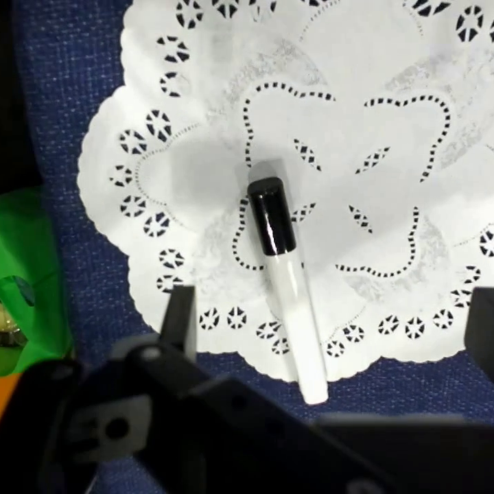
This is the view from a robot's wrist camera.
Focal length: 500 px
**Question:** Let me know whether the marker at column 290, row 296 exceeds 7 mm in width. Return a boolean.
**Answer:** true

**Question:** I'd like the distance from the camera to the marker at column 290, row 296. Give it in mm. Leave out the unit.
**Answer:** 264

